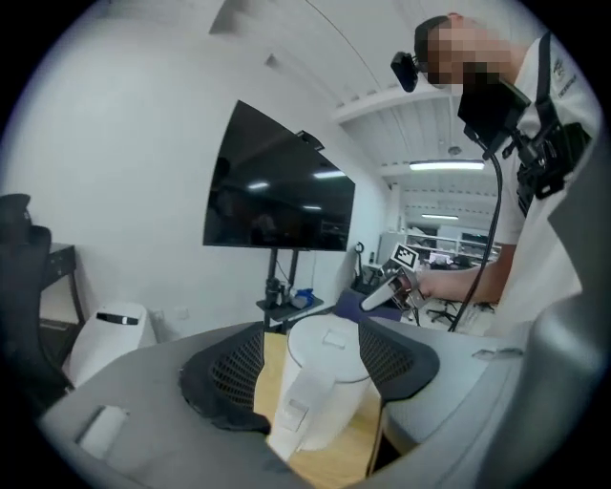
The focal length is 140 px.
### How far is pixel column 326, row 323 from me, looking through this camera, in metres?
Close to 0.223 metres.

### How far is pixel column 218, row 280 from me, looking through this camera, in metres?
Close to 0.962 metres.

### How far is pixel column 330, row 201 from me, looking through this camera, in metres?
Close to 1.090 metres.

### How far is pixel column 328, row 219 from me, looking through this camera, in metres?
Close to 1.109 metres.

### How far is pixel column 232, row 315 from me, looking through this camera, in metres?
Close to 1.063 metres.

